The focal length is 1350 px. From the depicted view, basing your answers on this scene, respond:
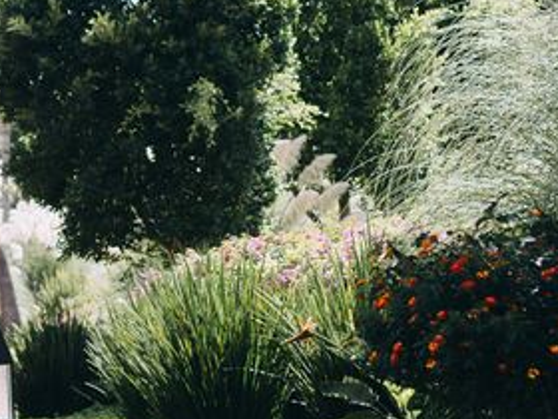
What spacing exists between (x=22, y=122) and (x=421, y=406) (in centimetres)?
1652

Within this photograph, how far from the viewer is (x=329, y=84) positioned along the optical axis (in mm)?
28940

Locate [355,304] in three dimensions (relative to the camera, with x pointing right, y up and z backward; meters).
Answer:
(0.40, -0.50, -7.25)

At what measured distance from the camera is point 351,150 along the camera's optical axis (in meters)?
28.5

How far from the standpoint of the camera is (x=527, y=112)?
7085 millimetres

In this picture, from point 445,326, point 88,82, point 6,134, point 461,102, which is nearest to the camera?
point 445,326

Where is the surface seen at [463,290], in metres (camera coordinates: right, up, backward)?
(0.67, -0.29, -5.00)

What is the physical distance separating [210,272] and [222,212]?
516 inches

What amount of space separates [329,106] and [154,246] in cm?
889

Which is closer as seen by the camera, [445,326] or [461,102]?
[445,326]

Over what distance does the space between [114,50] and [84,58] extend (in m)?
0.52

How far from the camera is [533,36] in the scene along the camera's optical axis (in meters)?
7.54

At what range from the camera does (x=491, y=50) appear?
7810mm

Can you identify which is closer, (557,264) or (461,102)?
(557,264)

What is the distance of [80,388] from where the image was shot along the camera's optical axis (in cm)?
1206

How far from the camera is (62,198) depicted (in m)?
22.0

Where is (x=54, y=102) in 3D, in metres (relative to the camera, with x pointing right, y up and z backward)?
(-3.60, 1.71, -21.43)

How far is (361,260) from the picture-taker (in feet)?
25.5

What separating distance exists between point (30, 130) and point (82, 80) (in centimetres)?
154

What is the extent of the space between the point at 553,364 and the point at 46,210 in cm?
2023

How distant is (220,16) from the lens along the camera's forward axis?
21.8m

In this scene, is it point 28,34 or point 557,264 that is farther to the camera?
point 28,34

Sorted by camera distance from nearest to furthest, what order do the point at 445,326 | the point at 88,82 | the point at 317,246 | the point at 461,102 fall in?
the point at 445,326
the point at 461,102
the point at 317,246
the point at 88,82
